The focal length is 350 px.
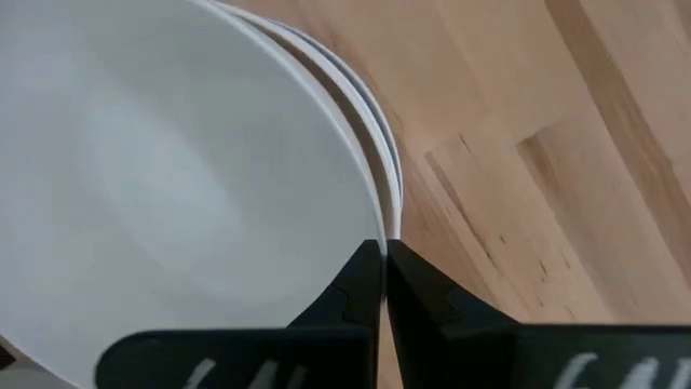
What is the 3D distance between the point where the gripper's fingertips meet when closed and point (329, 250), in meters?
0.02

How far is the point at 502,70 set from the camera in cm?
18.3

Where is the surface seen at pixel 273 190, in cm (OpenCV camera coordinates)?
(-2.8, -0.2, 12.8)

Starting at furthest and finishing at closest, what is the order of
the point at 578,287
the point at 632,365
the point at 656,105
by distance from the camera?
the point at 578,287
the point at 656,105
the point at 632,365

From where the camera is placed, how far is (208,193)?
138 millimetres

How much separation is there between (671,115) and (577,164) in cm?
4.7

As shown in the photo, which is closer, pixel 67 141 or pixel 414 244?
pixel 67 141

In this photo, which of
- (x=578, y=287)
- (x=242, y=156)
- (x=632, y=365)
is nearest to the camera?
(x=632, y=365)

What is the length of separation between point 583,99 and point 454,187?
0.08 meters

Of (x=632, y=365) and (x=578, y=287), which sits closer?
(x=632, y=365)

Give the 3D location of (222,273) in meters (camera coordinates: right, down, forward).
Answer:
(-0.054, 0.033, 0.145)

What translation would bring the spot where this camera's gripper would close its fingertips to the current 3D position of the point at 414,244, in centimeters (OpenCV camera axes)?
(3.1, 1.4, 12.2)

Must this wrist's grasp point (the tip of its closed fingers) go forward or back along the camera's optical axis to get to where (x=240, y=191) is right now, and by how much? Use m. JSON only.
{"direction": "forward", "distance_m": 0.025}

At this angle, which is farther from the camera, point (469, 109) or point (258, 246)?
point (469, 109)

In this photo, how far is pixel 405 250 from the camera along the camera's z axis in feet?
0.32

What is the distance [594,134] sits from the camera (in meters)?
0.18

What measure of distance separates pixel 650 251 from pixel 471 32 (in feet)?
0.54

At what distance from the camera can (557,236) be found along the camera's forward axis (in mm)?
209

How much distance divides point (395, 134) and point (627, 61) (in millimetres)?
120

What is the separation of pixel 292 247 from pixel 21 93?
0.343 feet

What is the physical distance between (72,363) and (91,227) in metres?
0.05

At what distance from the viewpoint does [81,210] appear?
0.449ft

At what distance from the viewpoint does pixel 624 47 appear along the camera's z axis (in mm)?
169

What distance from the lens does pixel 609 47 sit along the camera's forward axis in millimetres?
170

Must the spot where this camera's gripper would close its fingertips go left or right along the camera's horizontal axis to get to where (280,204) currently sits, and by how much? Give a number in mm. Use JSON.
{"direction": "left", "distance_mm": 37}

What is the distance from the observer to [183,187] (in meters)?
0.14

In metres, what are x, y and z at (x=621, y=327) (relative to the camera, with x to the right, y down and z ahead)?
(0.028, 0.014, 0.035)
